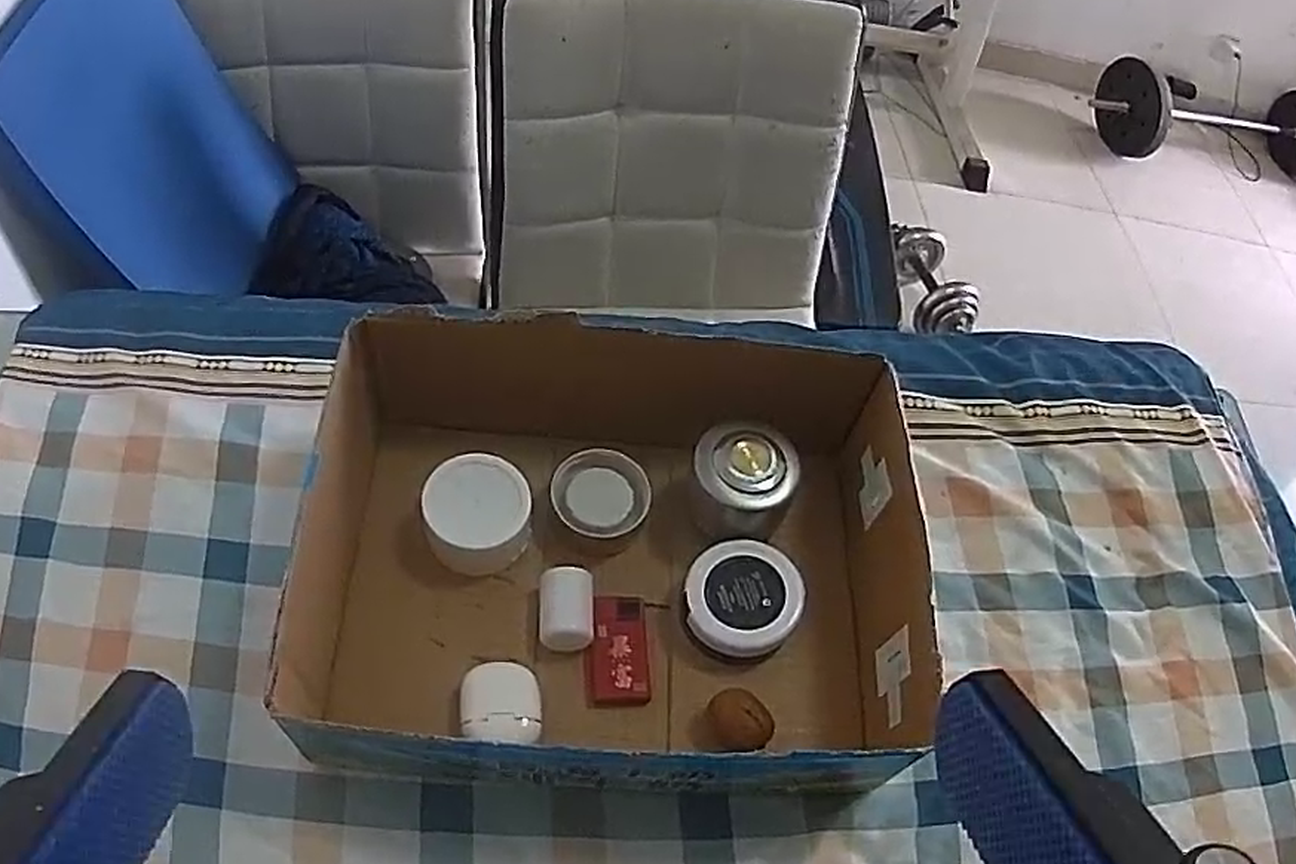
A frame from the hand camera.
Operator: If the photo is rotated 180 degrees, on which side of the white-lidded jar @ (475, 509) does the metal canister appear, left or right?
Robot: left
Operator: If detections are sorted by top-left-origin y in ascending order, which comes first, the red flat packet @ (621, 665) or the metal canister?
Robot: the metal canister
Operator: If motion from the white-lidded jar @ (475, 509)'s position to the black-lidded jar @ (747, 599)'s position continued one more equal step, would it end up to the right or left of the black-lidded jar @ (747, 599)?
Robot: right
